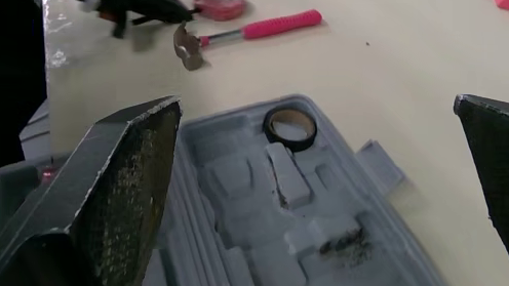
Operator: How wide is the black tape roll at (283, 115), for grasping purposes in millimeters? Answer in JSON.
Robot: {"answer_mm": 44}
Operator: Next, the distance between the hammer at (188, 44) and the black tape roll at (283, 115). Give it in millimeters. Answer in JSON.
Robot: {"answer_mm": 146}
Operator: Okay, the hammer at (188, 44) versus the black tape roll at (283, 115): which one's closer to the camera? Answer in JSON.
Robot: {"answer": "black tape roll"}
